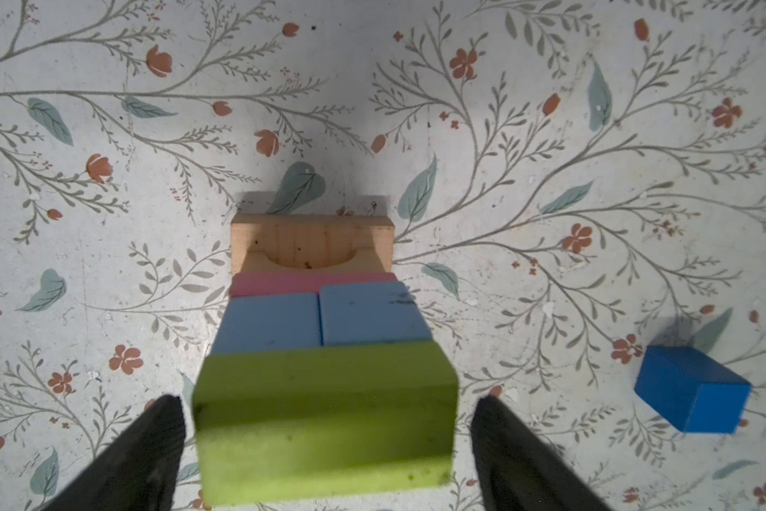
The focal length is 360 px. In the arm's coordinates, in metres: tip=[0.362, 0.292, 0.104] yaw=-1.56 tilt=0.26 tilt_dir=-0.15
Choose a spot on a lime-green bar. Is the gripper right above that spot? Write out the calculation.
Lime-green bar: pixel (324, 425)
Spot straight below the gripper: (326, 415)
Error right in the picture: about -0.001 m
Error up in the picture: about 0.006 m (measured parallel to the ground, though from here the point appears below the landing spot)
Picture right, in the arm's axes = (cos(yaw), sin(yaw)) = (cos(-1.56), sin(-1.56)) = (0.011, -1.000)
Picture up, in the arm's axes = (-sin(yaw), cos(yaw)) = (1.000, 0.011)
Move = error right * picture right + error up * picture up = -0.001 * (0.011, -1.000) + 0.006 * (1.000, 0.011) = (0.006, 0.001) m
New position = tip + move = (0.362, 0.292) + (0.006, 0.001) = (0.368, 0.293) m
Length of the move = sqrt(0.006^2 + 0.001^2) = 0.006 m
Lined up (within 0.02 m)? 0.006 < 0.02, so yes
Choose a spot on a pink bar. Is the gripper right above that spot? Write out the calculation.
Pink bar: pixel (313, 283)
Spot straight below the gripper: (326, 415)
Error right in the picture: about -0.003 m
Error up in the picture: about 0.018 m
Picture right, in the arm's axes = (cos(yaw), sin(yaw)) = (cos(-1.56), sin(-1.56)) = (0.011, -1.000)
Picture up, in the arm's axes = (-sin(yaw), cos(yaw)) = (1.000, 0.011)
Move = error right * picture right + error up * picture up = -0.003 * (0.011, -1.000) + 0.018 * (1.000, 0.011) = (0.018, 0.003) m
New position = tip + move = (0.362, 0.292) + (0.018, 0.003) = (0.380, 0.295) m
Length of the move = sqrt(0.018^2 + 0.003^2) = 0.018 m
Lined up (within 0.02 m)? 0.018 < 0.02, so yes
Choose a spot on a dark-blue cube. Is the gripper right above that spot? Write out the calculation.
Dark-blue cube: pixel (690, 391)
Spot straight below the gripper: (326, 415)
Error right in the picture: about 0.191 m
Error up in the picture: about -0.058 m (measured parallel to the ground, though from here the point appears above the landing spot)
Picture right, in the arm's axes = (cos(yaw), sin(yaw)) = (cos(-1.56), sin(-1.56)) = (0.011, -1.000)
Picture up, in the arm's axes = (-sin(yaw), cos(yaw)) = (1.000, 0.011)
Move = error right * picture right + error up * picture up = 0.191 * (0.011, -1.000) + (-0.058) * (1.000, 0.011) = (-0.056, -0.192) m
New position = tip + move = (0.362, 0.292) + (-0.056, -0.192) = (0.306, 0.100) m
Length of the move = sqrt((-0.056)^2 + (-0.192)^2) = 0.200 m
Lined up (within 0.02 m)? 0.200 >= 0.02, so no
